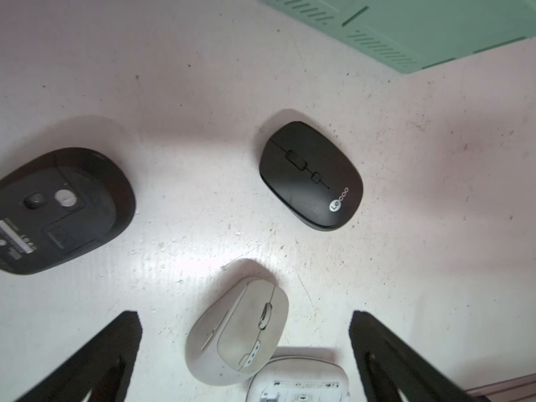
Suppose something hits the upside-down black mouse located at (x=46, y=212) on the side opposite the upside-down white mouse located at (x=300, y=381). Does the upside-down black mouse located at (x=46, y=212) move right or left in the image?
Right.
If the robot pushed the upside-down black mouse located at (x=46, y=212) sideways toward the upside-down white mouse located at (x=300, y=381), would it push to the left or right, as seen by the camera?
Right.
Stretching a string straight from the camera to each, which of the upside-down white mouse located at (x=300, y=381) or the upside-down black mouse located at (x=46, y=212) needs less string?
The upside-down black mouse.
